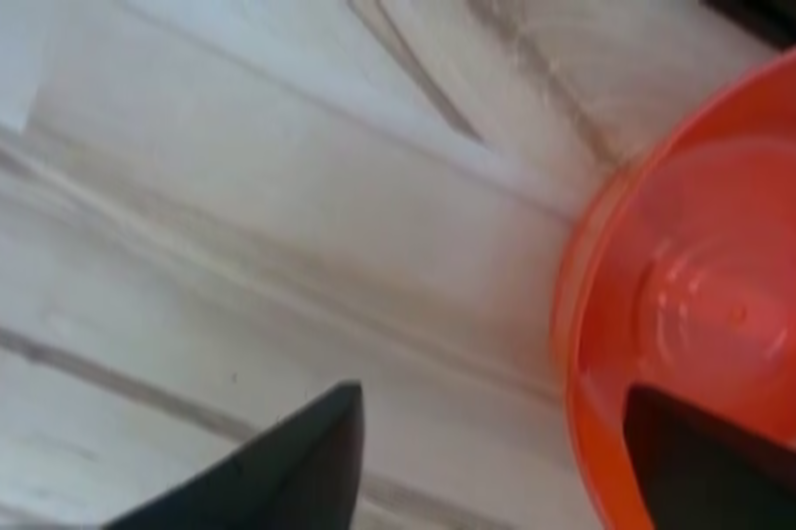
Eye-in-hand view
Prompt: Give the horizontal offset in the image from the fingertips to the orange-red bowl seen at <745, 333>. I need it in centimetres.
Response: 6 centimeters to the right

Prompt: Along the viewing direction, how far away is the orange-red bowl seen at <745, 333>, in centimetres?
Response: 14 centimeters

